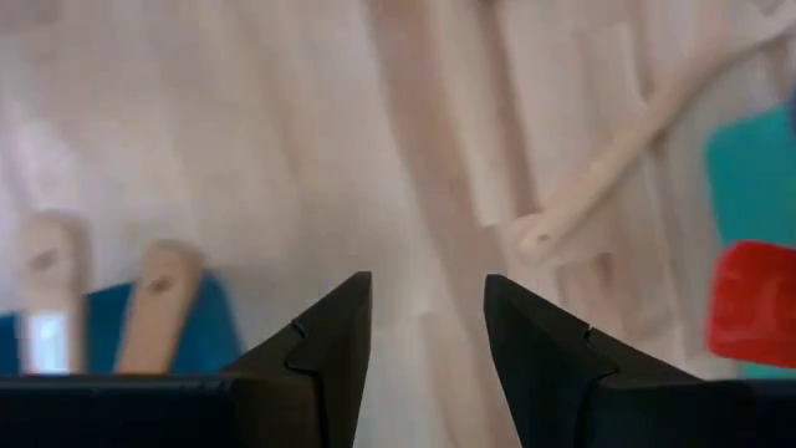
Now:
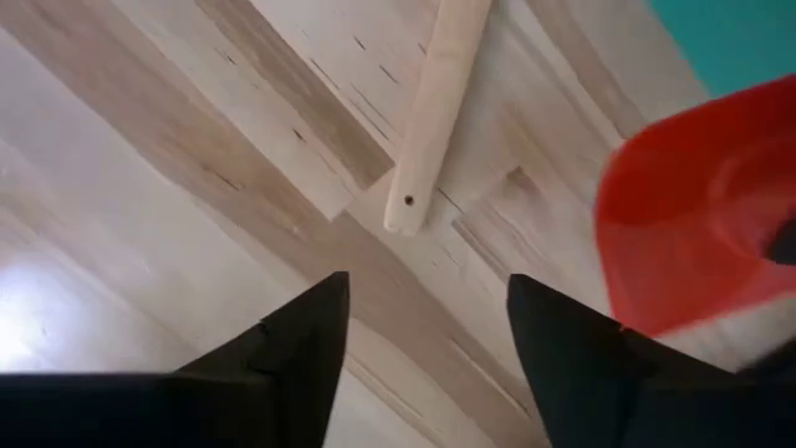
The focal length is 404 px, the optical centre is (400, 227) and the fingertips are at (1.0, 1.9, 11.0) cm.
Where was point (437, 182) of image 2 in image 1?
[564, 236]
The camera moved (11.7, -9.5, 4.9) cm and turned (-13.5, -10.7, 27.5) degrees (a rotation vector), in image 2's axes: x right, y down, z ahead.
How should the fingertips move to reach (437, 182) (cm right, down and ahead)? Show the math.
Match in image 1: (564, 236)
Lens distortion: small
Without the rotation = (564, 236) rotated by (13.5, 10.7, -27.5) degrees = (627, 29)
Parallax in x = 627 - 437 = 190 px
Pixels from centre = 627 - 400 = 227 px
Depth = (focal length × move right - pixels from centre × move ahead) / parallax = (404 × 11.7 - 227 × 4.9) / 190 = (4726.8 - 1112.3) / 190 = 3614.5 / 190 = 19.0 cm
Right of the camera = (x - centre x) × depth / focal length = (437 - 400) × 19.0 / 404 = 1.7 cm
Down from the camera = (y - centre y) × depth / focal length = (182 - 227) × 19.0 / 404 = -2.1 cm
Offset = (right, down, depth) - fingertips = (1.7, -2.1, 19.0) - (1.0, 1.9, 11.0) = (0.7, -4.0, 8.0) cm
If I closed now, would that point be between the fingertips? no
